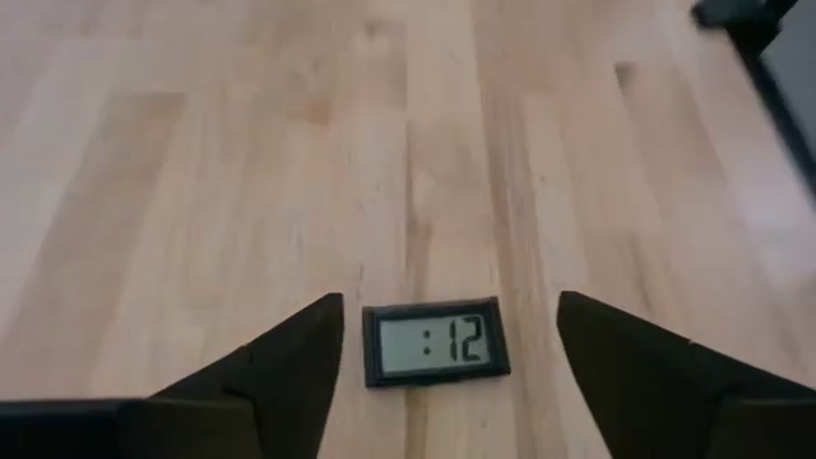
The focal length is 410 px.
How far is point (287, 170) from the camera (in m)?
0.23
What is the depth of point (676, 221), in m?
0.23
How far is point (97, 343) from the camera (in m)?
0.19
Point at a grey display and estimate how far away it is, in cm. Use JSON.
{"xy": [435, 343], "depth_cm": 18.5}
